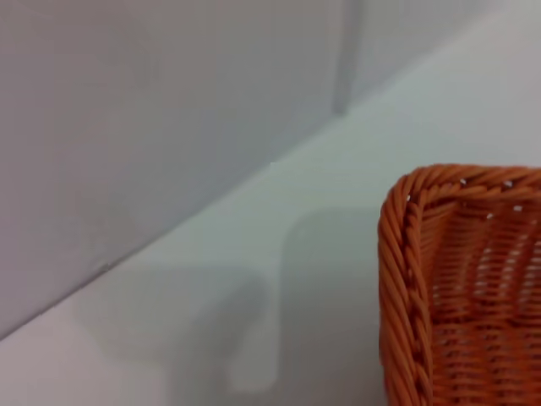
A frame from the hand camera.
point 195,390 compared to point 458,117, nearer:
point 195,390
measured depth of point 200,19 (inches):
8.7
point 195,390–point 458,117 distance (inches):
9.9
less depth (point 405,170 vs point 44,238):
point 44,238
